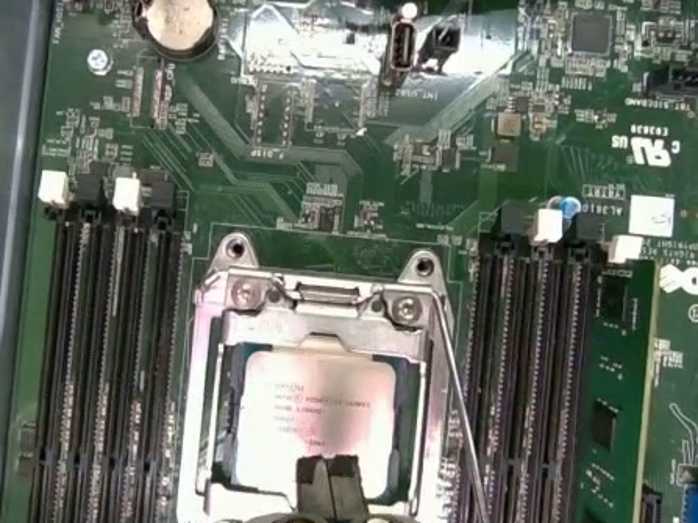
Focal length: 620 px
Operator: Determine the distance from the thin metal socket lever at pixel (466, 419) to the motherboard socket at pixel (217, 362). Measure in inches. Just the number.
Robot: 2.9
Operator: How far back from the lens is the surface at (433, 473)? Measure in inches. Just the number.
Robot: 7.4
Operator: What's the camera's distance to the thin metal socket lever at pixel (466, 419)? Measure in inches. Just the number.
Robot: 7.4
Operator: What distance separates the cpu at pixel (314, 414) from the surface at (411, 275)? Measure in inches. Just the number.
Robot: 1.9
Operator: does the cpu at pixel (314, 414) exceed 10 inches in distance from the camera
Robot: nope
